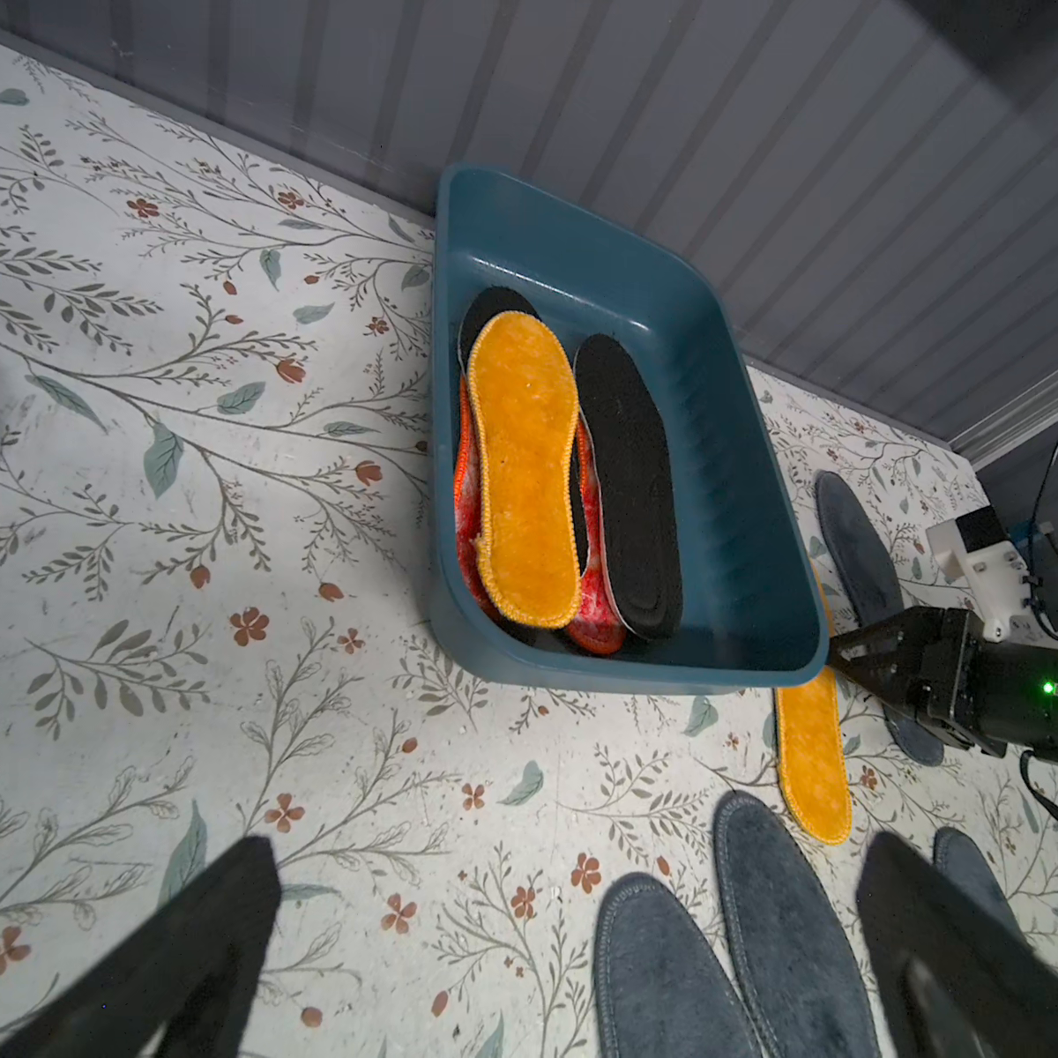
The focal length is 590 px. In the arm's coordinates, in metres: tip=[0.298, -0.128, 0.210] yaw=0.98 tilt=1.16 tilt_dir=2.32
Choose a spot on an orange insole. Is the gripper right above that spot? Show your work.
Orange insole: pixel (524, 469)
Spot straight below the gripper: (337, 940)
Offset right in the image ≈ 0.050 m
Offset up in the image ≈ 0.215 m
Image right, in the arm's axes = (cos(yaw), sin(yaw)) = (cos(0.98), sin(0.98)) = (0.557, 0.830)
Image up, in the arm's axes = (-sin(yaw), cos(yaw)) = (-0.830, 0.557)
Move = offset right × image right + offset up × image up = 0.050 × (0.557, 0.830) + 0.215 × (-0.830, 0.557) = (-0.151, 0.161) m
New position = tip + move = (0.298, -0.128) + (-0.151, 0.161) = (0.147, 0.033) m
Length of the move = √((-0.151)² + 0.161²) = 0.221 m
Lined up (within 0.02 m)? 0.221 ≥ 0.02, so no
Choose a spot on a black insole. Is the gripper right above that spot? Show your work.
Black insole: pixel (625, 487)
Spot straight below the gripper: (337, 940)
Offset right in the image ≈ 0.127 m
Offset up in the image ≈ 0.241 m
Image right, in the arm's axes = (cos(yaw), sin(yaw)) = (cos(0.98), sin(0.98)) = (0.557, 0.830)
Image up, in the arm's axes = (-sin(yaw), cos(yaw)) = (-0.830, 0.557)
Move = offset right × image right + offset up × image up = 0.127 × (0.557, 0.830) + 0.241 × (-0.830, 0.557) = (-0.129, 0.240) m
New position = tip + move = (0.298, -0.128) + (-0.129, 0.240) = (0.169, 0.112) m
Length of the move = √((-0.129)² + 0.240²) = 0.272 m
Lined up (within 0.02 m)? 0.272 ≥ 0.02, so no
